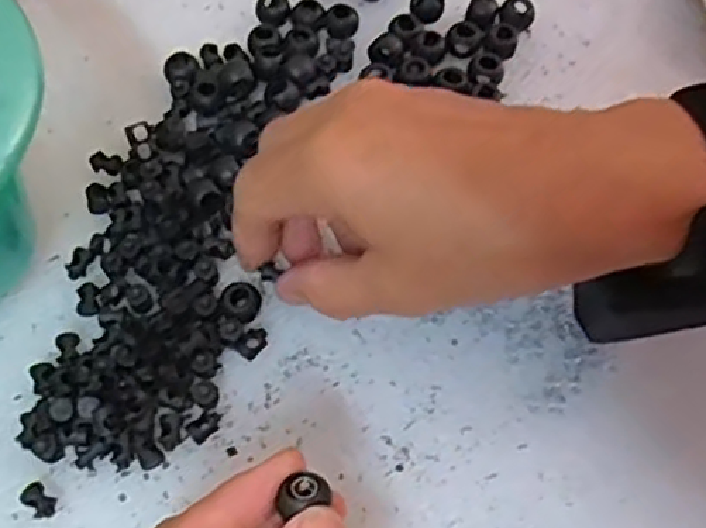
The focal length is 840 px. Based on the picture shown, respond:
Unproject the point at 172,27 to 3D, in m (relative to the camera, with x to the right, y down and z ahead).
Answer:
(-0.084, -0.110, 0.386)

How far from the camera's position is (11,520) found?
28.7cm

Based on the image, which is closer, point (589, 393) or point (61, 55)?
point (589, 393)

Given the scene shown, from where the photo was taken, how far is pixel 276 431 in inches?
11.86

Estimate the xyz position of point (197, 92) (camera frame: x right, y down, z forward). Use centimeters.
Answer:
(-6.6, -7.3, 35.6)

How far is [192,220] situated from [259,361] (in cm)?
6.4

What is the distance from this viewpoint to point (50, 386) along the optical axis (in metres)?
0.302

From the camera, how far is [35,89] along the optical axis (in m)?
0.243

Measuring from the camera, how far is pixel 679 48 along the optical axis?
37.8 cm

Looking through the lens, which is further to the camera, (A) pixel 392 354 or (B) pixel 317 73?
(B) pixel 317 73

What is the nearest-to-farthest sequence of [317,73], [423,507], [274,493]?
[274,493] < [423,507] < [317,73]

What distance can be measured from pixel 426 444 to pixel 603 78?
18.3 cm

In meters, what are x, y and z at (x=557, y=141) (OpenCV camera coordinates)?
(0.057, -0.035, 0.239)

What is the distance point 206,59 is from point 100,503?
0.636 ft

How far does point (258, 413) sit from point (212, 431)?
18 mm

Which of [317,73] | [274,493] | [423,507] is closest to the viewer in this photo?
[274,493]

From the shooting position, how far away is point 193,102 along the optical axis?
14.08 inches

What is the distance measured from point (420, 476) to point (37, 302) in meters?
0.161

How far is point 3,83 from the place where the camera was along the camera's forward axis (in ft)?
0.784

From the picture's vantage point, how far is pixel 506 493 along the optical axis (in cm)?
29.3

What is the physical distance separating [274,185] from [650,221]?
4.50 inches

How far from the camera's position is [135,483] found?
0.959 feet

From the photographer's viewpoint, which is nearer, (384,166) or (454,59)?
(384,166)
